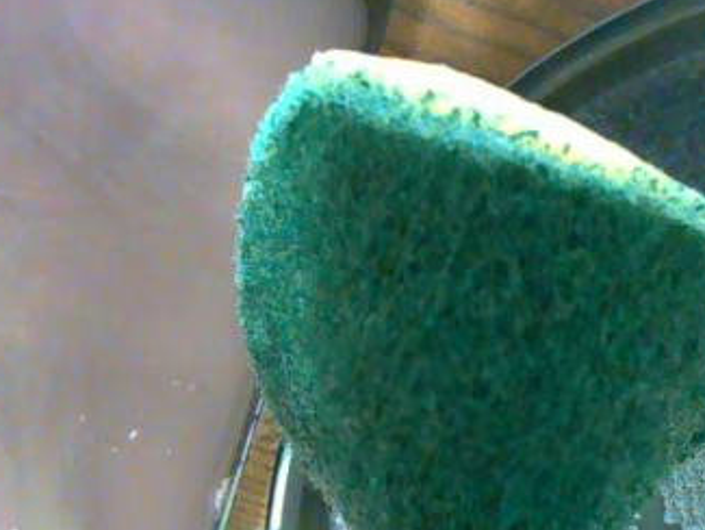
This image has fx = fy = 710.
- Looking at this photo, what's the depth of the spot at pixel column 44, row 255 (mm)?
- About 214 millimeters.
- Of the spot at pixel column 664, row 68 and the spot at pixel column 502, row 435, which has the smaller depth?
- The spot at pixel column 502, row 435.
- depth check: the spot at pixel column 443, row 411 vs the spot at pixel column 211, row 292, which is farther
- The spot at pixel column 211, row 292.
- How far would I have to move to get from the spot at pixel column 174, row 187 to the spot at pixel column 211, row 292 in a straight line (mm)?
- About 31 millimeters.
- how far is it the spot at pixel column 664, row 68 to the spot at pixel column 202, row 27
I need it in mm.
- About 132 millimeters.
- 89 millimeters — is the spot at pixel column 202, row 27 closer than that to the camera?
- No.
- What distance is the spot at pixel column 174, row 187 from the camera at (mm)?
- About 211 millimeters.
